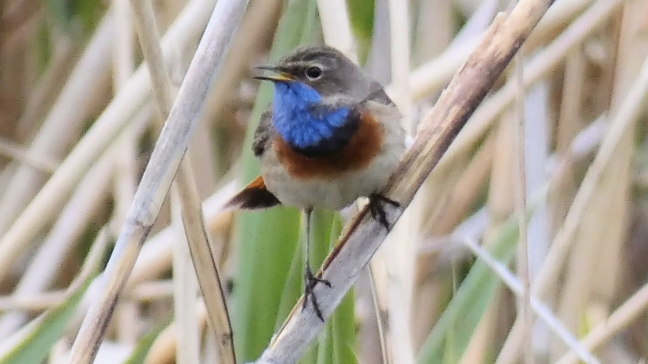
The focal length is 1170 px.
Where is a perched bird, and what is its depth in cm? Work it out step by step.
Pixel: (323, 141)
Opposite edges: (303, 306), (334, 50)
Size in pixels = sqrt((334 - 303)^2 + (306 - 50)^2) = 258 px
Real size ≈ 10.5 cm
Distance from the camera = focal length * real size / size in pixels = 1170 * 10.5 / 258 = 47.6 cm
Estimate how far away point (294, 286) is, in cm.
46.2
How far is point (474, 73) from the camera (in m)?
0.434
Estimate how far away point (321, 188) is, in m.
0.469
